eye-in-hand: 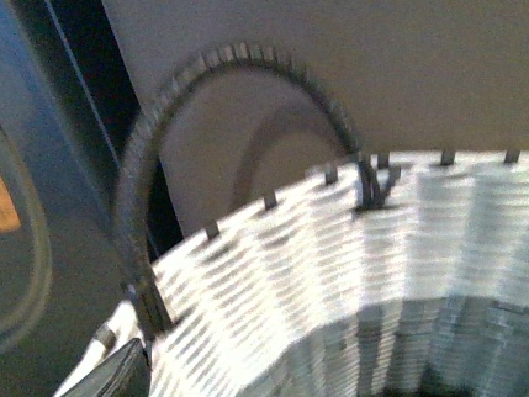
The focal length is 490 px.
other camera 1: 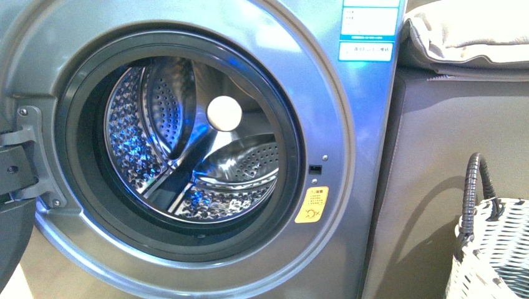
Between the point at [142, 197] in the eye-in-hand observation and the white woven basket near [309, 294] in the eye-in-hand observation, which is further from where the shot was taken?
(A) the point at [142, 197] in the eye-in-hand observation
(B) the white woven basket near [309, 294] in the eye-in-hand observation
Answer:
(B) the white woven basket near [309, 294] in the eye-in-hand observation
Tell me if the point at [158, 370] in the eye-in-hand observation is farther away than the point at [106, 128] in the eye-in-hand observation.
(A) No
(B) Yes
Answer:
(A) No
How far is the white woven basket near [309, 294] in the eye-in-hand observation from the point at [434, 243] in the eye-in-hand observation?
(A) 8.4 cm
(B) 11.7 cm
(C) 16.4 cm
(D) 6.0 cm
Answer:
(A) 8.4 cm
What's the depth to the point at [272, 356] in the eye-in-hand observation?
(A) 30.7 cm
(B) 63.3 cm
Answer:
(A) 30.7 cm
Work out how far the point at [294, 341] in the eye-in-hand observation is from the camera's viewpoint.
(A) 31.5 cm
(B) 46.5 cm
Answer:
(A) 31.5 cm
